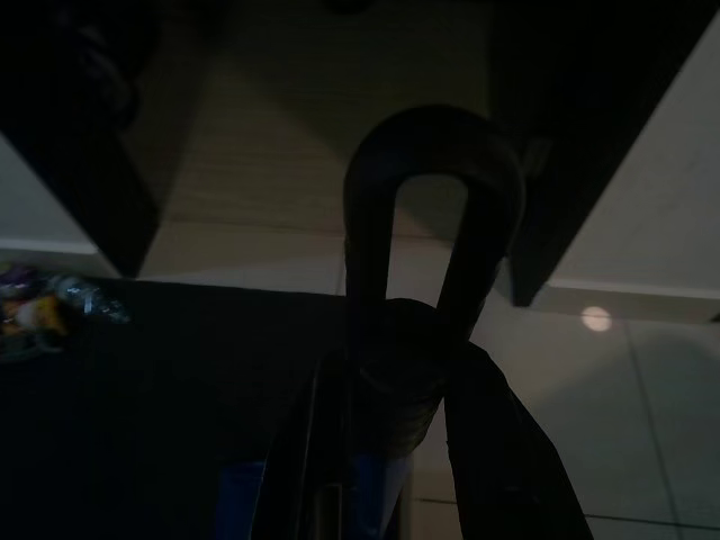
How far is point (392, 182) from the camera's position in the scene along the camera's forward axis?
64mm

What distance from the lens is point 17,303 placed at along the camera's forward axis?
0.57 metres

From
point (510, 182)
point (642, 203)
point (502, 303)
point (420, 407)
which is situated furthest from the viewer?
point (502, 303)

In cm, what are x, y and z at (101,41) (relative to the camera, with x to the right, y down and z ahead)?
(-43.2, -36.5, 76.4)

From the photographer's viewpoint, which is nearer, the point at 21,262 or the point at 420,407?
the point at 420,407

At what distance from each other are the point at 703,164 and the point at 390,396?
0.46m

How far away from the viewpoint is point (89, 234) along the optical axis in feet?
1.81

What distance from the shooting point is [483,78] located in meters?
0.86

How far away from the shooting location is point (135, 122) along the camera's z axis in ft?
2.73

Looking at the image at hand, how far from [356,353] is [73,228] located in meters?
0.58

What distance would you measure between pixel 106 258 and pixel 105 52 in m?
0.40

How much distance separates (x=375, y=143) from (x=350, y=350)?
1.65 inches

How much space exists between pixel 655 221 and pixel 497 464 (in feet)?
1.67

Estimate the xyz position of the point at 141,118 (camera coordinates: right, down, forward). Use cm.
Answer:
(-39.8, -25.7, 82.9)

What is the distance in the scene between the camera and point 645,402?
1.991 ft

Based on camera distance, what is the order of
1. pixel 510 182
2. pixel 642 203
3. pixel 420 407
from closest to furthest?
pixel 510 182 → pixel 420 407 → pixel 642 203

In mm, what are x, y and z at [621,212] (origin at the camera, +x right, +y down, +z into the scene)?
(271, -50, 475)

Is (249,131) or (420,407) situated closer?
(420,407)

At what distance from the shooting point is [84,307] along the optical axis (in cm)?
58.8

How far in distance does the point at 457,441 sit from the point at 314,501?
1.02 inches

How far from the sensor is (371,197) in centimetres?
6.6

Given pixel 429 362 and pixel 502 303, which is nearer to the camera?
pixel 429 362

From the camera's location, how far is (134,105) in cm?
81.8
